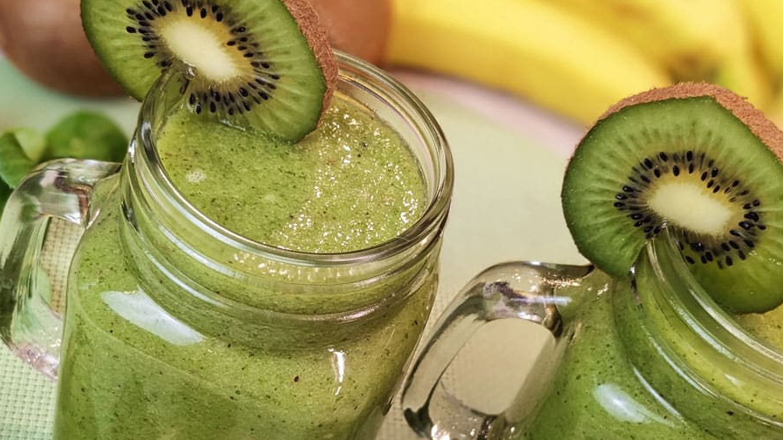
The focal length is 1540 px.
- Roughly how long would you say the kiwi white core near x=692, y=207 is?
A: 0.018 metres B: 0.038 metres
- A
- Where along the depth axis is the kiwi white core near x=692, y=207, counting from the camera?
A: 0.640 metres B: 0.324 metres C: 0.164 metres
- B
